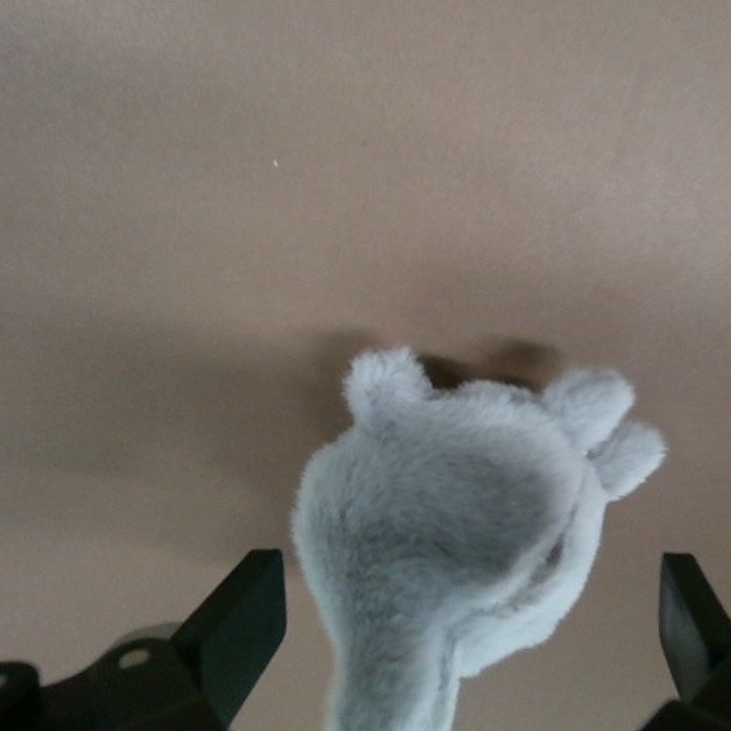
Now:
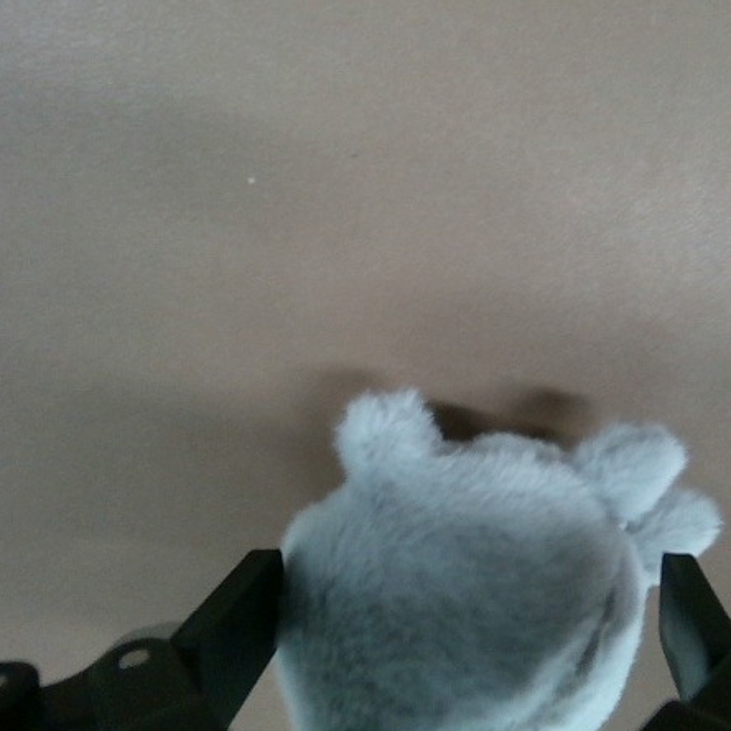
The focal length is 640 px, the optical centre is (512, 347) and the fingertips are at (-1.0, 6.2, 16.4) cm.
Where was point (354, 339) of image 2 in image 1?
[361, 301]
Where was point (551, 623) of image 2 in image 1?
[525, 527]
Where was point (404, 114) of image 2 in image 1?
[407, 108]
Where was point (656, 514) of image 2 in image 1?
[611, 443]
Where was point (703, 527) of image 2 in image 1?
[651, 452]
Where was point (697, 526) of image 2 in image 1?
[646, 451]
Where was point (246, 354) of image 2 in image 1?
[269, 313]
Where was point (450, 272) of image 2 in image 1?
[444, 244]
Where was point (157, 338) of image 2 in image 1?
[194, 298]
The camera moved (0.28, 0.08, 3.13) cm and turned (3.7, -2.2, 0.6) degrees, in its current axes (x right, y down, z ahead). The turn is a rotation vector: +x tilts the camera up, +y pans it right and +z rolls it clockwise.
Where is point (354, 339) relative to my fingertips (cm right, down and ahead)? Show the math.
In image 1: (361, 301)
Lens distortion: small
Corrected for the turn = (361, 301) rotated by (-3.7, 2.2, -0.6) degrees = (387, 344)
Shift in x = 387 - 354 = 33 px
Pixels from centre = 387 - 512 = -125 px
Depth = (focal length * move right - pixels from centre * move ahead) / shift = (640 * 0.28 - (-125) * 3.13) / 33 = (179.2 - (-391.25)) / 33 = 570.45 / 33 = 17.3 cm
Right of the camera = (x - centre x) * depth / focal length = (354 - 512) * 17.3 / 640 = -4.3 cm
Down from the camera = (y - centre y) * depth / focal length = (339 - 347) * 17.3 / 640 = -0.2 cm
Offset = (right, down, depth) - fingertips = (-4.3, -0.2, 17.3) - (-1.0, 6.2, 16.4) = (-3.3, -6.4, 0.9) cm
Between the fingers? no
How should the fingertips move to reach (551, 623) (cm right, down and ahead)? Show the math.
In image 1: (525, 527)
Lens distortion: small
Corrected for the turn = (525, 527) rotated by (-3.7, 2.2, -0.6) degrees = (552, 573)
Shift in y = 573 - 623 = -50 px
Pixels from centre = 573 - 347 = 226 px
Depth = (focal length * move down - pixels from centre * move ahead) / shift = (640 * 0.08 - 226 * 3.13) / (-50) = (51.2 - 707.38) / (-50) = -656.18 / (-50) = 13.1 cm
Right of the camera = (x - centre x) * depth / focal length = (551 - 512) * 13.1 / 640 = 0.8 cm
Down from the camera = (y - centre y) * depth / focal length = (623 - 347) * 13.1 / 640 = 5.6 cm
Offset = (right, down, depth) - fingertips = (0.8, 5.6, 13.1) - (-1.0, 6.2, 16.4) = (1.8, -0.6, -3.3) cm
Between the fingers? maybe
